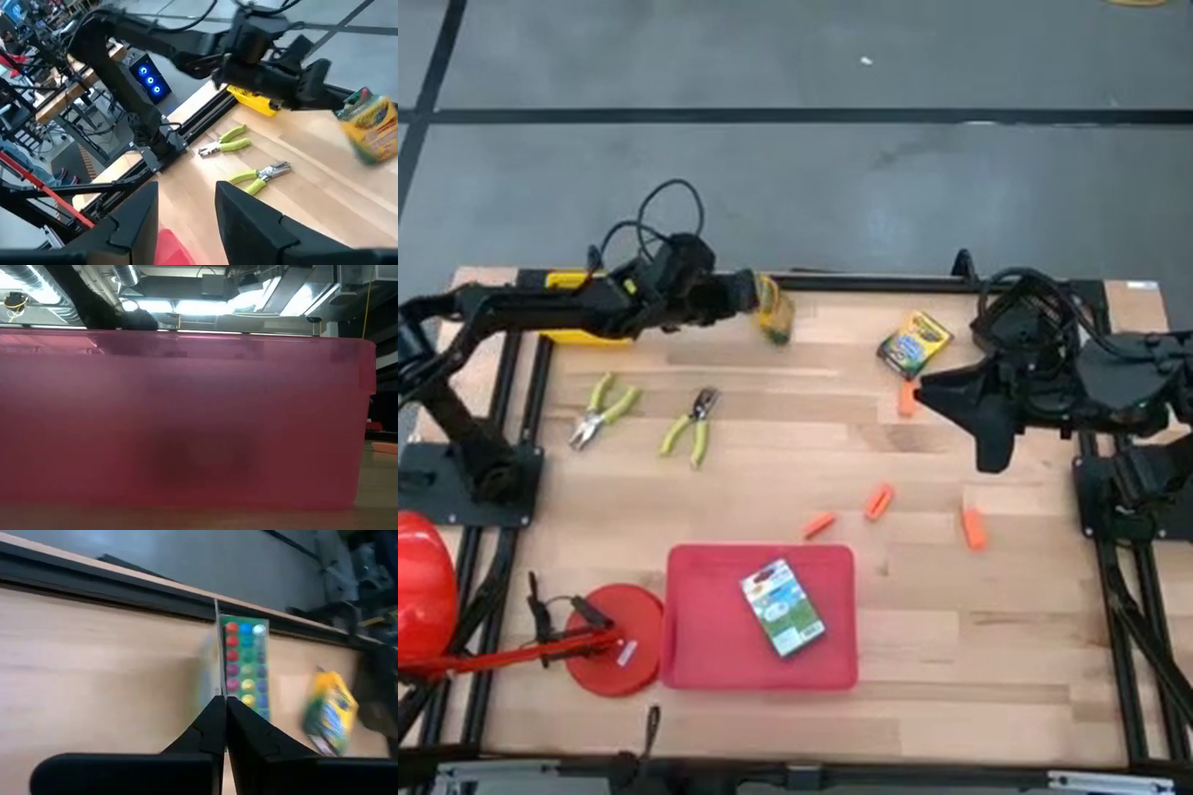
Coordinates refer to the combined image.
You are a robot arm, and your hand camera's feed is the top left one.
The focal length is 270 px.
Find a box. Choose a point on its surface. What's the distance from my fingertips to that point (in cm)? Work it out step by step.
Where the fingertips would meet: pixel (190, 195), depth ≈ 10.9 cm
Box: pixel (372, 124), depth ≈ 43.2 cm
Ahead = object depth − fingertip depth = 43.2 − 10.9 = 32.3 cm
Right of the fingertips ≈ 32.6 cm
Down from the fingertips ≈ -5.8 cm
Straight-line distance = √(ahead² + right² + down²) = √(32.3² + 32.6² + (-5.8)²) = 46.3 cm
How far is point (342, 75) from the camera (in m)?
1.753
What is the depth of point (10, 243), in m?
2.573
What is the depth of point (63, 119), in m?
1.920
